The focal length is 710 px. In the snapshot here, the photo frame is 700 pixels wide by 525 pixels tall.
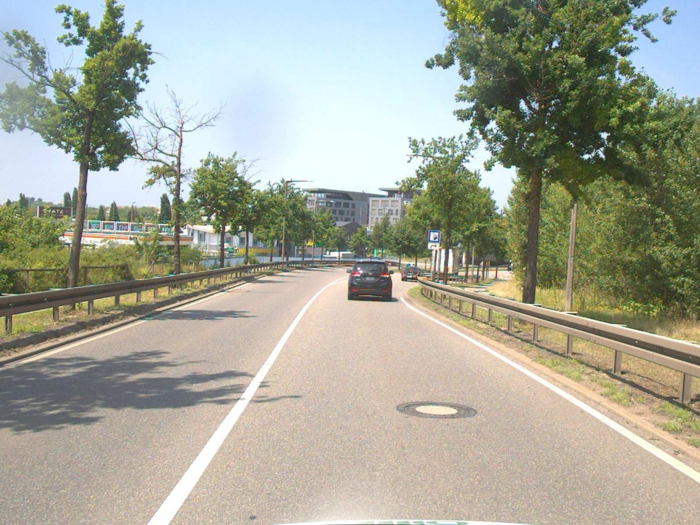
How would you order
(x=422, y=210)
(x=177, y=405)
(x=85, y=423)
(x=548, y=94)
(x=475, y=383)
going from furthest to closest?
(x=422, y=210) > (x=548, y=94) > (x=475, y=383) > (x=177, y=405) > (x=85, y=423)

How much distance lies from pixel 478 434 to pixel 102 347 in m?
7.85

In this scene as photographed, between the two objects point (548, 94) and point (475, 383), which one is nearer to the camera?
point (475, 383)

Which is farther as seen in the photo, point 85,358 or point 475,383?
point 85,358

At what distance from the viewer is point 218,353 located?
11.5m

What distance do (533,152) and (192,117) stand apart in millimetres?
17042

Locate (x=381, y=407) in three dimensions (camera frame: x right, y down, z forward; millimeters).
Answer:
(327, 1447, 7384)

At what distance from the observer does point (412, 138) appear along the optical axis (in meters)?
27.7

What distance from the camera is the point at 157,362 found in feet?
33.9

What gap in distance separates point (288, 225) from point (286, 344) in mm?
64430

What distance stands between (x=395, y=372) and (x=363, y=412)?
108 inches

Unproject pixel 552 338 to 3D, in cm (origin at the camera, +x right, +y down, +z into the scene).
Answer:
(409, 146, 1412)

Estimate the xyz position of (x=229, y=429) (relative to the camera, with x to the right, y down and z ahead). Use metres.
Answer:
(-1.09, 1.44, 6.43)

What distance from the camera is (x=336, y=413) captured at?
713cm

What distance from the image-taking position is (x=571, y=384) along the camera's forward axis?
29.3ft

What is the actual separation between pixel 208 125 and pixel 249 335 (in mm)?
16246

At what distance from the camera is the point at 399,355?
452 inches

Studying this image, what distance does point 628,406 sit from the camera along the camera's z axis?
734cm

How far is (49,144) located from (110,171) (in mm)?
1515

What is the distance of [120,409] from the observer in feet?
23.5

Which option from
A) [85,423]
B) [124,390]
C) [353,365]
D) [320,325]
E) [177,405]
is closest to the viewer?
[85,423]

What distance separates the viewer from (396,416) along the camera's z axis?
6.99 m

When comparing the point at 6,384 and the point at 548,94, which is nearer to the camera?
the point at 6,384
